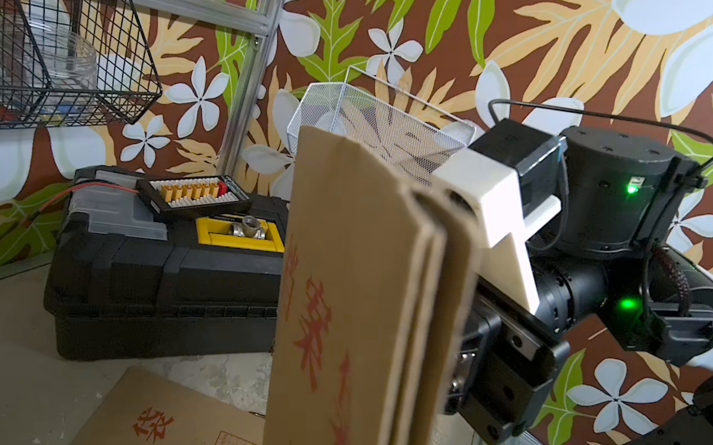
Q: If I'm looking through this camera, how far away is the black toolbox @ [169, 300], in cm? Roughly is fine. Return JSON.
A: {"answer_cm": 47}
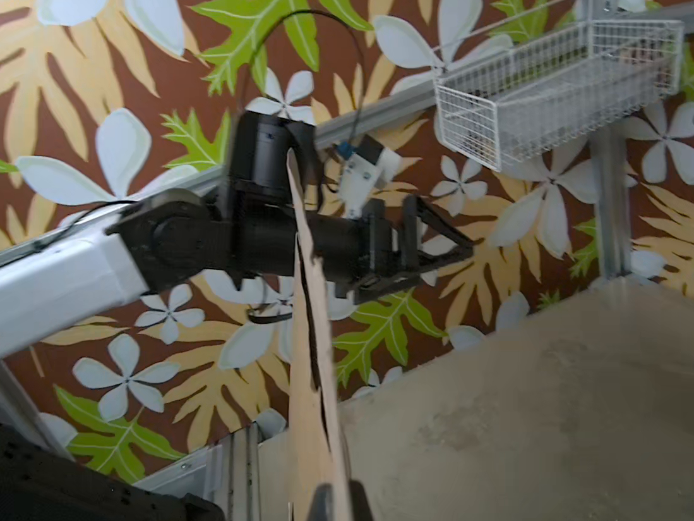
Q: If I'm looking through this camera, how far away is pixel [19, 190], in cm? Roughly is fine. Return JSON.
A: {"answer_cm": 54}
